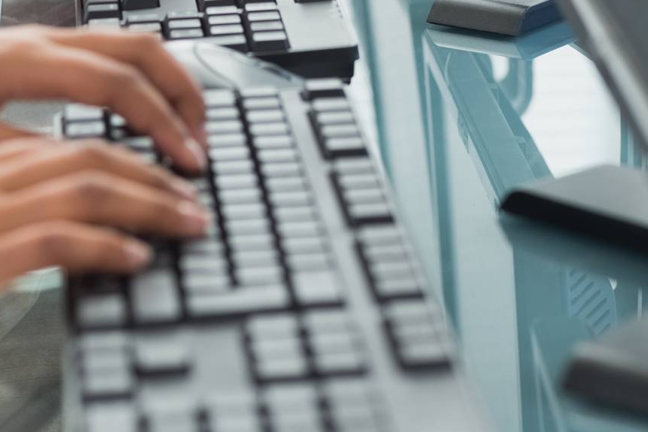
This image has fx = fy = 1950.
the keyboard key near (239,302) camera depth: 39.4 in.
